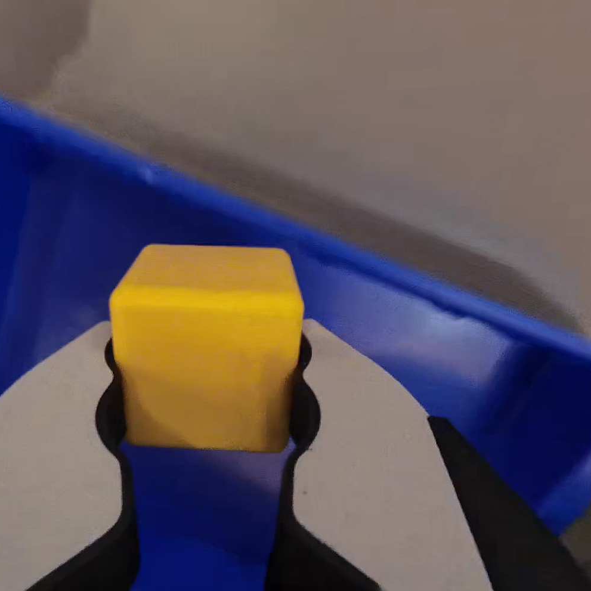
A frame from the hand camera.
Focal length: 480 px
When point column 42, row 460 and point column 224, row 101 are compared by distance to the camera, the closer is point column 42, row 460.
In this image, the depth of point column 411, row 173 is roughly 23.4 cm.
Point column 411, row 173 lies at a distance from point column 69, row 562 of about 21.2 cm.
The range from the camera to point column 18, row 65 is 21.6 cm.
From where the picture was taken, point column 347, row 447 is about 8.5 cm away.
